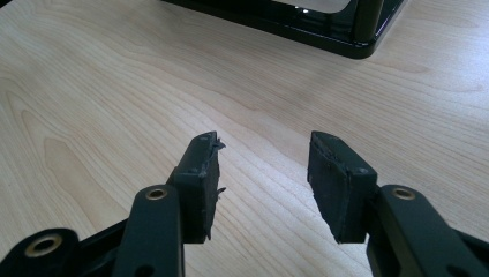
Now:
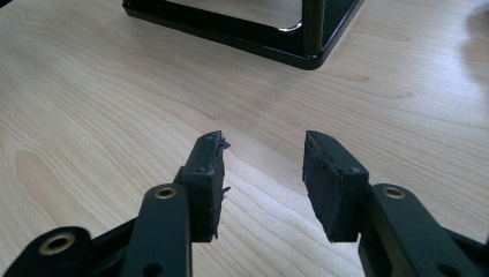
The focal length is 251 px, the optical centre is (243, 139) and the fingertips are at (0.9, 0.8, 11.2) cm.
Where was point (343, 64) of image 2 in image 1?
[397, 53]
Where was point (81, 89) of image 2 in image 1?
[109, 75]
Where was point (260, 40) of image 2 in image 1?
[302, 26]
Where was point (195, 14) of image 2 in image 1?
out of view
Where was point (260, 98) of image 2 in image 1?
[303, 89]
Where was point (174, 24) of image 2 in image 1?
[205, 8]
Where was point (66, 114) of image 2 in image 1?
[94, 101]
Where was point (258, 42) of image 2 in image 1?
[300, 27]
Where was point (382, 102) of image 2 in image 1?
[446, 96]
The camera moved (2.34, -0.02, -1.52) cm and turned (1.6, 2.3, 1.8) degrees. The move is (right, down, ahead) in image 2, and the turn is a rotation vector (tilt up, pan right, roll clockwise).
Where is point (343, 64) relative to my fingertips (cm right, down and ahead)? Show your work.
In image 1: (397, 53)
Lens distortion: small
Without the rotation = (397, 53) rotated by (-1.6, -2.3, -1.8) degrees = (380, 58)
Parallax in x = 380 - 343 = 37 px
Pixels from centre = 380 - 243 = 137 px
Depth = (focal length * move right - pixels from centre * move ahead) / parallax = (251 * 2.34 - 137 * (-1.52)) / 37 = (587.34 - (-208.24)) / 37 = 795.58 / 37 = 21.5 cm
Right of the camera = (x - centre x) * depth / focal length = (343 - 243) * 21.5 / 251 = 8.6 cm
Down from the camera = (y - centre y) * depth / focal length = (64 - 139) * 21.5 / 251 = -6.4 cm
From the fingertips = (right, down, depth) - fingertips = (8.6, -6.4, 21.5) - (0.9, 0.8, 11.2) = (7.7, -7.2, 10.3) cm
Between the fingers? no
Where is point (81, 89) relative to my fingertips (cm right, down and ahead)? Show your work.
In image 1: (109, 75)
Lens distortion: small
Without the rotation = (109, 75) rotated by (-1.6, -2.3, -1.8) degrees = (95, 86)
Parallax in x = 95 - 81 = 14 px
Pixels from centre = 95 - 243 = -148 px
Depth = (focal length * move right - pixels from centre * move ahead) / parallax = (251 * 2.34 - (-148) * (-1.52)) / 14 = (587.34 - 224.96) / 14 = 362.38 / 14 = 25.9 cm
Right of the camera: about -16.9 cm
Down from the camera: about -5.2 cm
From the fingertips = (right, down, depth) - fingertips = (-16.9, -5.2, 25.9) - (0.9, 0.8, 11.2) = (-17.8, -6.0, 14.7) cm
Between the fingers? no
